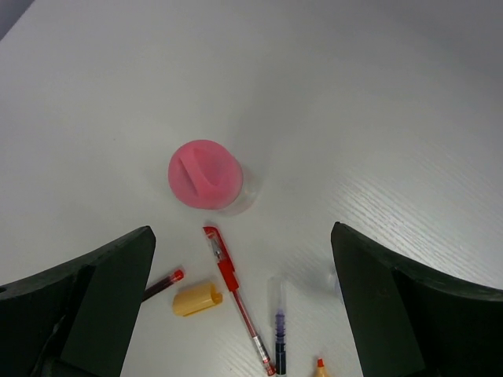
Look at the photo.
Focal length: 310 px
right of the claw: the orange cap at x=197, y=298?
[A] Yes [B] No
B

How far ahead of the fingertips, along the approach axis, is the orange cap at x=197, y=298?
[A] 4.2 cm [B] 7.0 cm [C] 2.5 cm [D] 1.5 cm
C

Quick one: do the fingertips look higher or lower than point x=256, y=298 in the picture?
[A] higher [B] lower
A

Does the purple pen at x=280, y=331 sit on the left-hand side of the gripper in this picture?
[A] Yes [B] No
B

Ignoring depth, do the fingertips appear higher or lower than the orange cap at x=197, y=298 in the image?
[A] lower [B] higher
B

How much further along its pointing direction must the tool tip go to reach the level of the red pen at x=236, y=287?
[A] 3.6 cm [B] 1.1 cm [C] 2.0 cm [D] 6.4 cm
A

